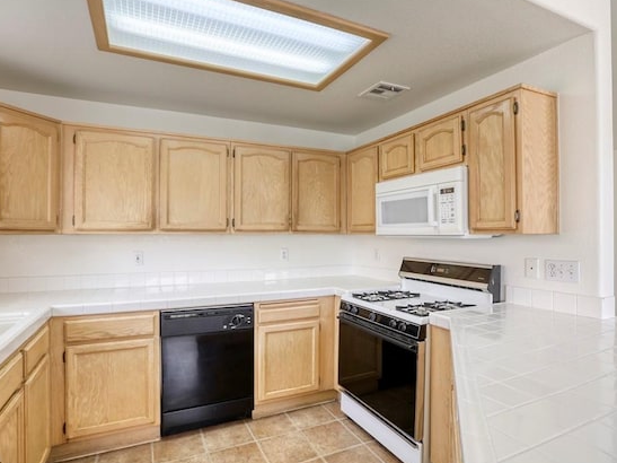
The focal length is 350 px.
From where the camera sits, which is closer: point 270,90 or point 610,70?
point 610,70

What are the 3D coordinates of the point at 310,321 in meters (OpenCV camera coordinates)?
(0.01, 0.67, 2.65)

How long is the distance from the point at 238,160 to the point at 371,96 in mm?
1115

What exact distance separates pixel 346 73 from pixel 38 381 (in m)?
2.42

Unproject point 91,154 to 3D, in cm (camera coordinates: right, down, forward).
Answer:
(-148, -53, 237)

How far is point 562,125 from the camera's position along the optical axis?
6.34ft

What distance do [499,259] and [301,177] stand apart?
1.62 m

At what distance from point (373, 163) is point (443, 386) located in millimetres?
1739

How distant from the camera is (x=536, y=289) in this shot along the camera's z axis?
2.03m

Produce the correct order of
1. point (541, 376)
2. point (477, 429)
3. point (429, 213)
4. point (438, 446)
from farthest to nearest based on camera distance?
point (429, 213)
point (438, 446)
point (541, 376)
point (477, 429)

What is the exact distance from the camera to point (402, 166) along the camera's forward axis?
259cm

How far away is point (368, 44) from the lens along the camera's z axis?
187cm

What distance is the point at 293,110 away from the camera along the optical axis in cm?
287

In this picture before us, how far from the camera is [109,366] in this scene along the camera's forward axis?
209 centimetres

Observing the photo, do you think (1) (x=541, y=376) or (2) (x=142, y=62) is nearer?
(1) (x=541, y=376)

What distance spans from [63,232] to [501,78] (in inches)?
117

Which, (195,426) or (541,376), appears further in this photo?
(195,426)

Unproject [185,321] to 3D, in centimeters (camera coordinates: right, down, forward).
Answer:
(-79, 57, 224)

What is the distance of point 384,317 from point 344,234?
1.36 metres

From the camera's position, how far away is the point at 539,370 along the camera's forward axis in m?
1.10

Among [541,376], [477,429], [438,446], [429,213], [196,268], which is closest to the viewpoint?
[477,429]

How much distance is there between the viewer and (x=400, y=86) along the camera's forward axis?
242 cm

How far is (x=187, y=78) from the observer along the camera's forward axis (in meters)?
2.24
